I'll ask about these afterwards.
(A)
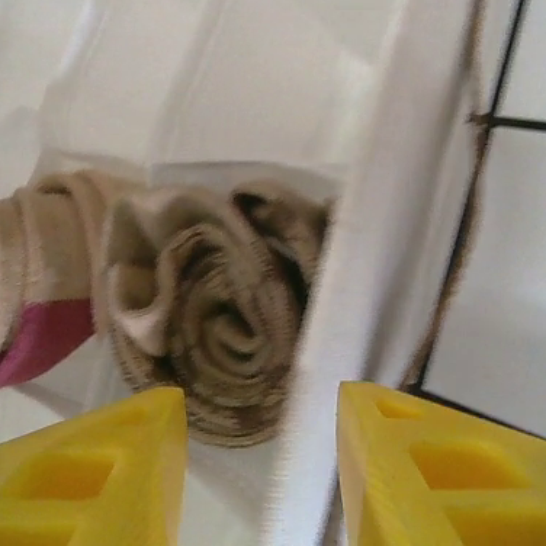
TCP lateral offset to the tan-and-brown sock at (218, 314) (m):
left: 0.01
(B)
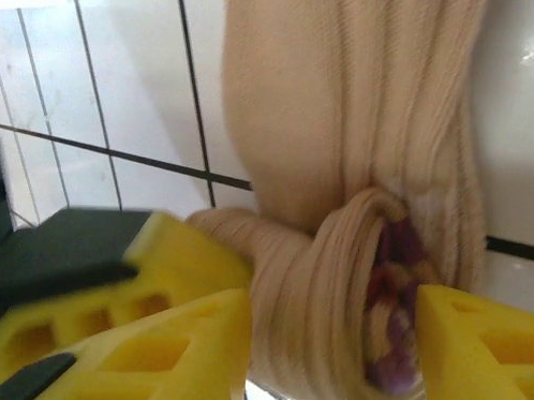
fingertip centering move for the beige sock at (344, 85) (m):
right: 0.00; up: 0.04
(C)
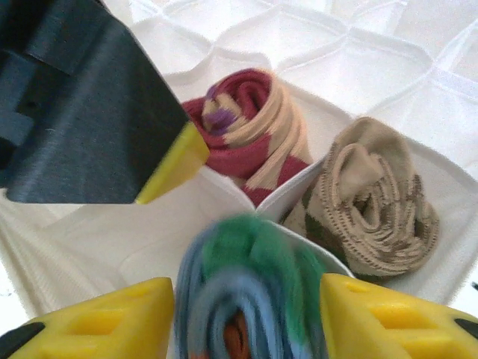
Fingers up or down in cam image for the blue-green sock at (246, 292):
down
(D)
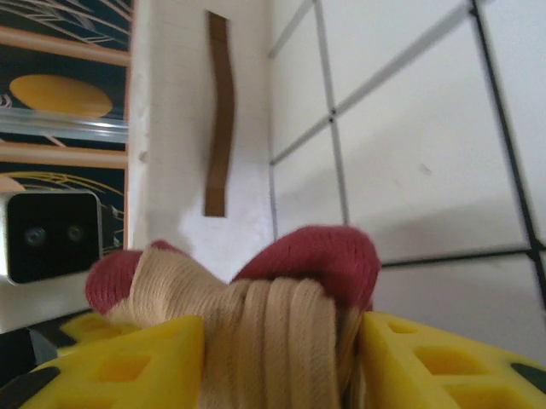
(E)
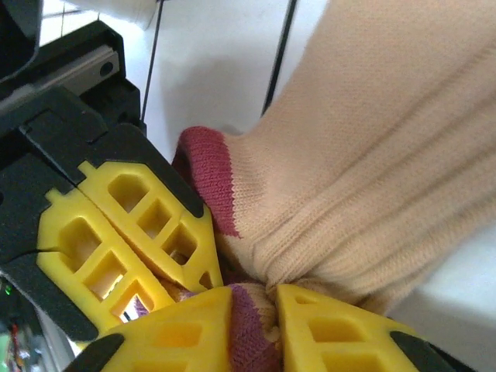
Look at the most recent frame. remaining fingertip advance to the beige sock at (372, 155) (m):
0.01
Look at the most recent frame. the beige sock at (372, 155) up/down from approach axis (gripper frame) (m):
up: 0.04
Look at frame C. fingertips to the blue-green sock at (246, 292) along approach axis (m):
0.01
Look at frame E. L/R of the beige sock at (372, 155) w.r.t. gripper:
right
